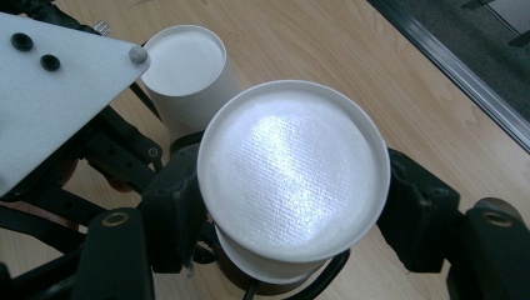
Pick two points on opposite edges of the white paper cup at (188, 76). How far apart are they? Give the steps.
Actual size: about 5.1 cm
Edge pixels: (151, 95), (227, 58)
Apparent size = sqrt((227 - 151)^2 + (95 - 58)^2) = 85 px
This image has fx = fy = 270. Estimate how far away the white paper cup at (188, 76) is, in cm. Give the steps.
Distance from the camera = focal length * actual size / apparent size = 270 * 5.1 / 85 = 16.2 cm
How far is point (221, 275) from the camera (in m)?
0.255
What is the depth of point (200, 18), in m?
0.377
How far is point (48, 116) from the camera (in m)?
0.074
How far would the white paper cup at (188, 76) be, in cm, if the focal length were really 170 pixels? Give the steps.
Distance from the camera = focal length * actual size / apparent size = 170 * 5.1 / 85 = 10.2 cm
